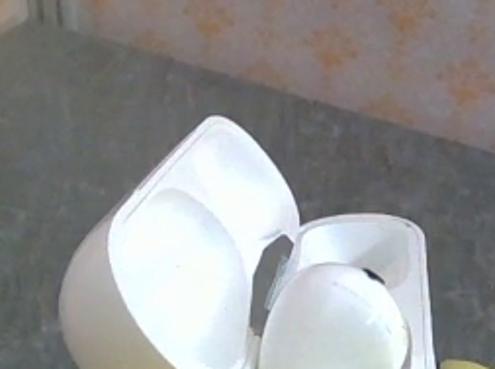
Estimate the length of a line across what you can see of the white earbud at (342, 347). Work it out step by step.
True size ≈ 1.5 cm
Opposite edges: (261, 347), (407, 347)
Size in pixels = 407 - 261 = 146 px
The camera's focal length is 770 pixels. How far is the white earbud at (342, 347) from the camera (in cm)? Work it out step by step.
Distance from the camera = focal length · true size / size in pixels = 770 · 1.5 / 146 = 7.9 cm
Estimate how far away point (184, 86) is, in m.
0.764
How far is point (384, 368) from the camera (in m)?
0.075
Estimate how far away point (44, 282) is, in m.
0.532
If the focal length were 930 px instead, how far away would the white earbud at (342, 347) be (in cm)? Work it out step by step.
Distance from the camera = focal length · true size / size in pixels = 930 · 1.5 / 146 = 9.6 cm
